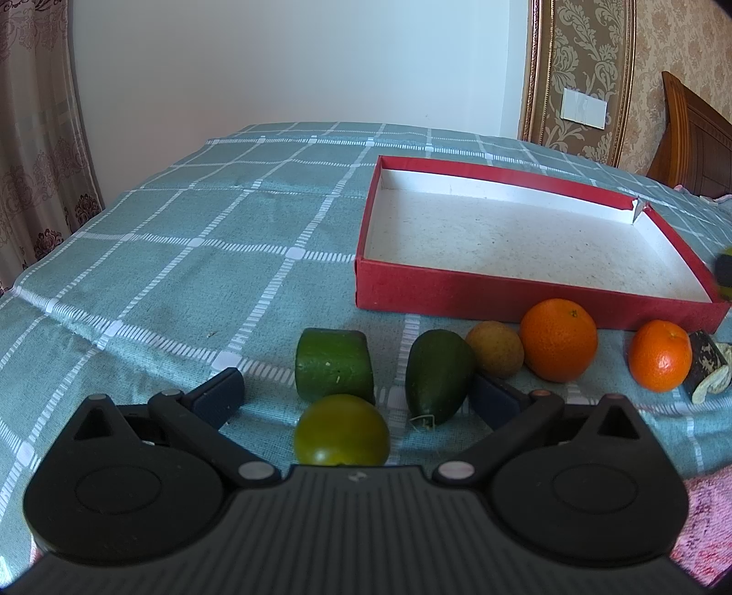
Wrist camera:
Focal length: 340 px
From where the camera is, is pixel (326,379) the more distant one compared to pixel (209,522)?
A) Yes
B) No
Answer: A
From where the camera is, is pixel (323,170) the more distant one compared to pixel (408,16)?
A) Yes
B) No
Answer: B
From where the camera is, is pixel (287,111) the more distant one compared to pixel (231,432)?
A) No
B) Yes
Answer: B
